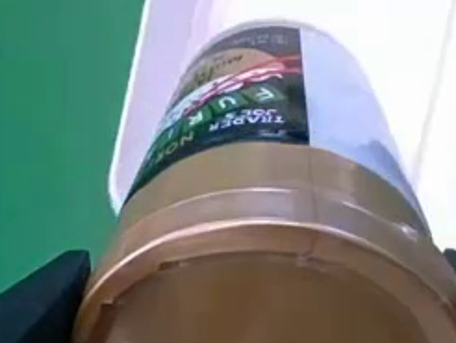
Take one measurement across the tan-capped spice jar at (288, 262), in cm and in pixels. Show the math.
True span ≈ 4.5 cm
Edges: (99, 262), (445, 262)
Span in pixels = 445 - 99 = 346 px
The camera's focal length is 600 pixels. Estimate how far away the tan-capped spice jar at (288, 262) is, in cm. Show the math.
Depth = focal length · true span / span in pixels = 600 · 4.5 / 346 = 7.8 cm
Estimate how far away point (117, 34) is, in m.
0.31
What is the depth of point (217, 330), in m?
0.08
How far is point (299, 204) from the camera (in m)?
0.07
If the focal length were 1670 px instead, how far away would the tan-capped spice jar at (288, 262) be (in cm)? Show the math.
Depth = focal length · true span / span in pixels = 1670 · 4.5 / 346 = 21.7 cm
